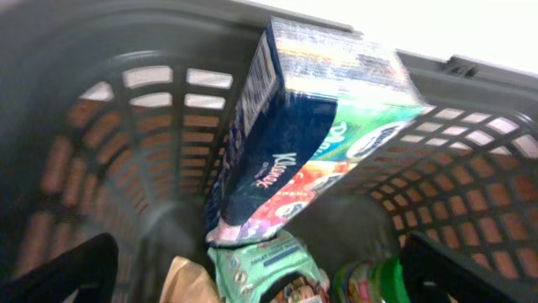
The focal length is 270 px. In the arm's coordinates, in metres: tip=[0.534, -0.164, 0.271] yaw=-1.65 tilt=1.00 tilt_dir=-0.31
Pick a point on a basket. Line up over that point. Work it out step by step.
Basket: at (120, 93)
Spot straight below the gripper: (196, 282)
Error right in the picture ≈ -0.073 m
Error up in the picture ≈ 0.088 m
Picture right, in the arm's axes = (cos(yaw), sin(yaw)) = (cos(-1.65), sin(-1.65)) = (-0.079, -0.997)
Picture up, in the arm's axes = (-sin(yaw), cos(yaw)) = (0.997, -0.079)
Move = error right × picture right + error up × picture up = -0.073 × (-0.079, -0.997) + 0.088 × (0.997, -0.079) = (0.094, 0.066) m
Target = tip + move = (0.534, -0.164) + (0.094, 0.066) = (0.628, -0.098) m
Distance to move = √(0.094² + 0.066²) = 0.115 m
Lined up before the move (within 0.02 m)? 0.115 ≥ 0.02, so no
